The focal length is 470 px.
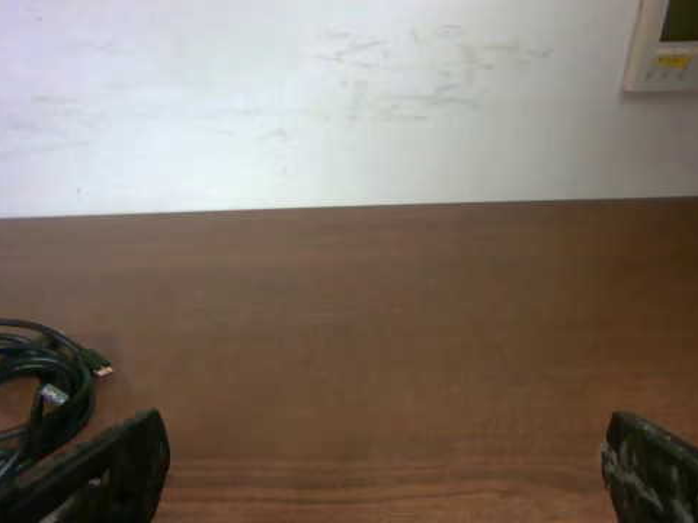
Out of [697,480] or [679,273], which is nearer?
[697,480]

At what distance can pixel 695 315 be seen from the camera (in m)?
0.384

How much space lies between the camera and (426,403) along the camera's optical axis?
321mm

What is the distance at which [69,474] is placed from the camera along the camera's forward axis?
0.071 metres

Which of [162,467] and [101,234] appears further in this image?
[101,234]

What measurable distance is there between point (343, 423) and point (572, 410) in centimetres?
15.4

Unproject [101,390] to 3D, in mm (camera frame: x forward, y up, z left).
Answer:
(355, -93, 178)

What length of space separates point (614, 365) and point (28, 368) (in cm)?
43.7

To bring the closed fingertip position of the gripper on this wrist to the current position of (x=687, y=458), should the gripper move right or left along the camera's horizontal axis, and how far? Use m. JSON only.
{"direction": "right", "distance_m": 0.043}

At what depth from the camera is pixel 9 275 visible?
0.509m

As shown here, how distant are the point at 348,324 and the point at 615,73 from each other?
0.444 m

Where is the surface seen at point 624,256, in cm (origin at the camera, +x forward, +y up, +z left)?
(47.7, 0.5, -29.3)

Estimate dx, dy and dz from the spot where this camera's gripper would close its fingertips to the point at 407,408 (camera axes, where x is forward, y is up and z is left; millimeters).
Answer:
(224, -66, -33)

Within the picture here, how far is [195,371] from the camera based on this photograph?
365 millimetres

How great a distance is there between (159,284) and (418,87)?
0.360 metres

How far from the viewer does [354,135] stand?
0.584 metres

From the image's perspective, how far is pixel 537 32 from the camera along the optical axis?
51.9 centimetres

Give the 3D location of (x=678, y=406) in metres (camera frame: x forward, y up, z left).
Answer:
(0.302, -0.099, -0.224)

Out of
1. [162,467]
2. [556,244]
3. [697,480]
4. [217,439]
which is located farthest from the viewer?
[556,244]

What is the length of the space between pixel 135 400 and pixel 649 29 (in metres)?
0.624

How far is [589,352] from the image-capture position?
0.353 metres

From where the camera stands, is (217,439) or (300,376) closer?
(217,439)

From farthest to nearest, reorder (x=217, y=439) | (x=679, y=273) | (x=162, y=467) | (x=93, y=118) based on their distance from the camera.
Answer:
(x=93, y=118) > (x=679, y=273) > (x=217, y=439) > (x=162, y=467)

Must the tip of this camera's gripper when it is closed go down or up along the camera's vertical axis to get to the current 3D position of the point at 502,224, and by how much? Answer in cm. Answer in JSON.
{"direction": "up", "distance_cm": 7.9}

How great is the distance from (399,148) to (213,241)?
25.1cm

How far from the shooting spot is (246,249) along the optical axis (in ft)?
1.756

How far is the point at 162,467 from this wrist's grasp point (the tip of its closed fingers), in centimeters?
4.5
